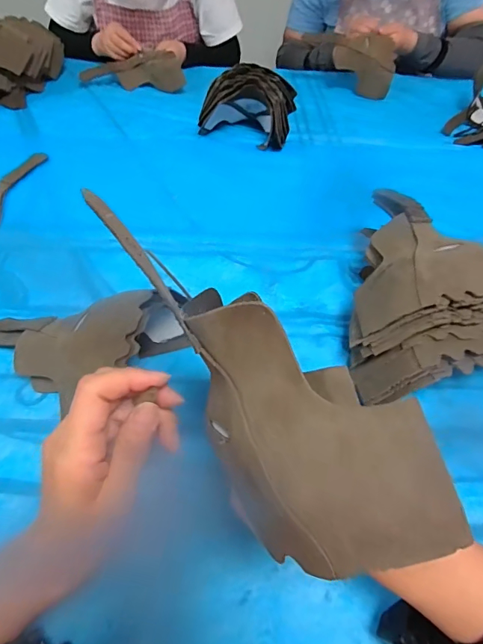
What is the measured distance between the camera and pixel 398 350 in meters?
0.401

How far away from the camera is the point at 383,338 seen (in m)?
0.403

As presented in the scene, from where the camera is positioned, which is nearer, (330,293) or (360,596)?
(360,596)

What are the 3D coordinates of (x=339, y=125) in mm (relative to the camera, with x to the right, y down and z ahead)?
(187, -379, 813)

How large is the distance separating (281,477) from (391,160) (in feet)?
2.257

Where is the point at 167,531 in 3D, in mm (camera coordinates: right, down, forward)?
(-58, 162, 333)

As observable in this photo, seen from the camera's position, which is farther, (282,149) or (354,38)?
(354,38)

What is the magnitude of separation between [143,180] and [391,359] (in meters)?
0.472

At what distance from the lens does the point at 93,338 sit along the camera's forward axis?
1.223 ft

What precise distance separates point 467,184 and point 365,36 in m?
0.428

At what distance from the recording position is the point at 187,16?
101.9cm

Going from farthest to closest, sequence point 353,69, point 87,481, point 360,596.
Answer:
point 353,69 → point 360,596 → point 87,481

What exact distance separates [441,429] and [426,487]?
0.833ft

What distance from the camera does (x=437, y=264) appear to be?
0.403 meters

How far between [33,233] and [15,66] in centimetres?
47.5

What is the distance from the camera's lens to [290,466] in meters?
0.194

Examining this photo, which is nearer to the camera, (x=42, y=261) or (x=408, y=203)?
(x=408, y=203)

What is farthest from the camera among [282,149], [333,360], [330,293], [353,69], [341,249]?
[353,69]

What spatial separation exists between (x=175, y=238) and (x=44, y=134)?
0.378 meters

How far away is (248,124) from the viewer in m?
0.789

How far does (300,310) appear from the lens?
498 mm

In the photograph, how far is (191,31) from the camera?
1046 mm

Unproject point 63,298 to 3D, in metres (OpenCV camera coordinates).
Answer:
(-0.211, -0.028, 0.502)
